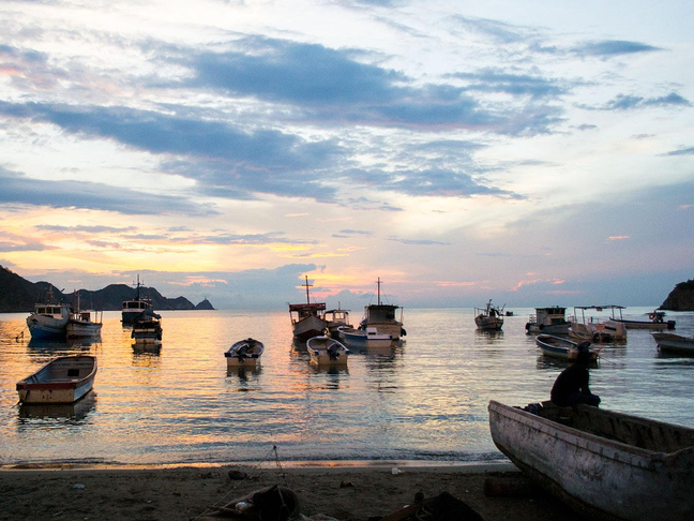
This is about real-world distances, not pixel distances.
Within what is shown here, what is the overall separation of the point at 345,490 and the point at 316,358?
25.3 metres

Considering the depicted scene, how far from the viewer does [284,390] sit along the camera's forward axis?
2459 centimetres

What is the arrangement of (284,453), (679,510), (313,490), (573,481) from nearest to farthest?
1. (679,510)
2. (573,481)
3. (313,490)
4. (284,453)

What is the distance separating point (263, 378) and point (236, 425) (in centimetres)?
1234

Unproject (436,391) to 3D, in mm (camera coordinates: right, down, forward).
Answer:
(3922, 5798, 24378)

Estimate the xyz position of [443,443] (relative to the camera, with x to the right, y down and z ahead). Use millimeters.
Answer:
(2557, 4847, 14654)

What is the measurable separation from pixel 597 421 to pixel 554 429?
2.29 m

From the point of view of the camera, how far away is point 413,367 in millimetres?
35819

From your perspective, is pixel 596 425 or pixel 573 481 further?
pixel 596 425

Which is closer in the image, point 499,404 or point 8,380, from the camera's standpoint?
point 499,404

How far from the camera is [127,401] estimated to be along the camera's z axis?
21516mm

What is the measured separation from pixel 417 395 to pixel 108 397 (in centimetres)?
1295

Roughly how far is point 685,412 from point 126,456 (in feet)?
59.4

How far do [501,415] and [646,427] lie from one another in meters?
2.27

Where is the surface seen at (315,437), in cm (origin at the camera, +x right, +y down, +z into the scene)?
(-88, 493, 1522)

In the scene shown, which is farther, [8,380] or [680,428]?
[8,380]

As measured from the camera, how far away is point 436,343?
2389 inches

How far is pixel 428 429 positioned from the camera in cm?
1639

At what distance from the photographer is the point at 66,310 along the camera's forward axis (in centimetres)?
6419

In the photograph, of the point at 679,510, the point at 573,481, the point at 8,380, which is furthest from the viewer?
the point at 8,380

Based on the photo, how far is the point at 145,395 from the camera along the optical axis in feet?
76.2

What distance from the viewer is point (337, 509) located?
27.9ft

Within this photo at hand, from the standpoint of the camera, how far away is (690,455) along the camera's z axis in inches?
238
